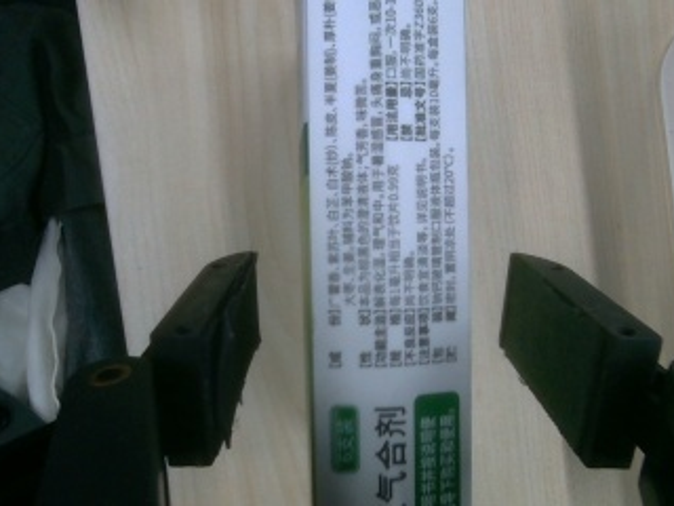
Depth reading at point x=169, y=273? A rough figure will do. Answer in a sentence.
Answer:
Point x=169, y=273 sits about 7 inches away.
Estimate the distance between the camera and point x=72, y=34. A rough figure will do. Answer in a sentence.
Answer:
It's 9 inches away.
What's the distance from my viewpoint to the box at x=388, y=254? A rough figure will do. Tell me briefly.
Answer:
Roughly 3 inches.
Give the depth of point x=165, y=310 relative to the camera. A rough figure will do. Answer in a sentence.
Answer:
I'd estimate 7 inches.
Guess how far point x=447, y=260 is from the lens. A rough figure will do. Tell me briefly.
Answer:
About 3 inches.
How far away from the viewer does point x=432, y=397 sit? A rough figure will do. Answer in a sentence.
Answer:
The camera is 3 inches from point x=432, y=397.
